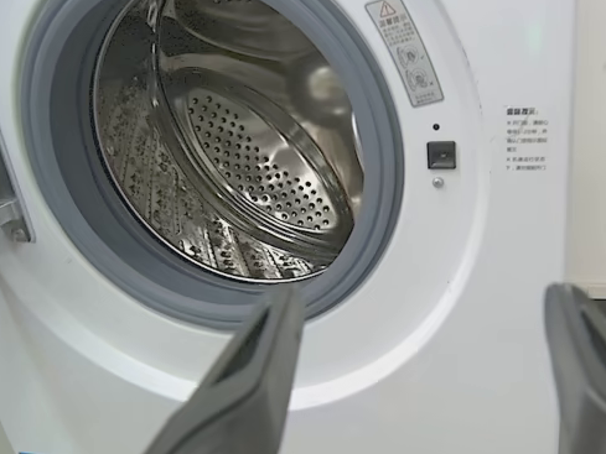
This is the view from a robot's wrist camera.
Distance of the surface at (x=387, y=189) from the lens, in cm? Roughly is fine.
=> The surface at (x=387, y=189) sits about 49 cm away.
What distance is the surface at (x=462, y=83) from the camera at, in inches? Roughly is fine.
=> The depth is 17 in.
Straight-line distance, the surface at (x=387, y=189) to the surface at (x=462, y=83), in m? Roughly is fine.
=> Approximately 0.10 m.
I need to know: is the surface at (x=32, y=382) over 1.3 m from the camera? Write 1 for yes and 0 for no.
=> 0
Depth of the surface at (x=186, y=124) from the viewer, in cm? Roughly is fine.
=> 94 cm or so.
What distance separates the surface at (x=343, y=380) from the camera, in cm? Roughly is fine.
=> 57 cm.
